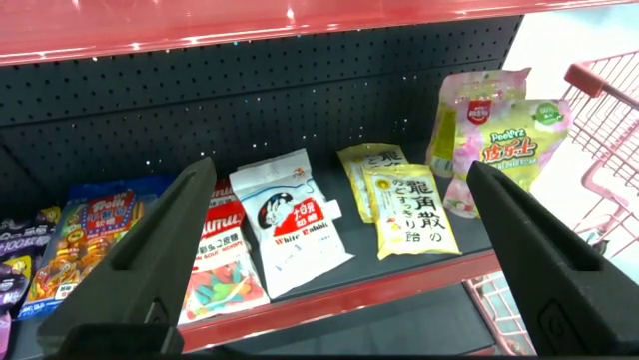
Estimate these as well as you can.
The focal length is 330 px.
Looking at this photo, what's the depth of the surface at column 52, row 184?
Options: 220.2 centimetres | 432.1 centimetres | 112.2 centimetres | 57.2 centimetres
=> 57.2 centimetres
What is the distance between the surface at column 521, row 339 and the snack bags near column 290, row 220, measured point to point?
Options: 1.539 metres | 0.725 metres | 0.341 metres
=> 0.725 metres
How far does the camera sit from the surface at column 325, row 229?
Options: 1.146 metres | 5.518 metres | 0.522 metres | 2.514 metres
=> 0.522 metres
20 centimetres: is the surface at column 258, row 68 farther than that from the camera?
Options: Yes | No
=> Yes
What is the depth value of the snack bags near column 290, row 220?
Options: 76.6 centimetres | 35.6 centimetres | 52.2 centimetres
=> 52.2 centimetres
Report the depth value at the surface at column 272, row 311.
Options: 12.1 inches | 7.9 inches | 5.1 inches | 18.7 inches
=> 18.7 inches
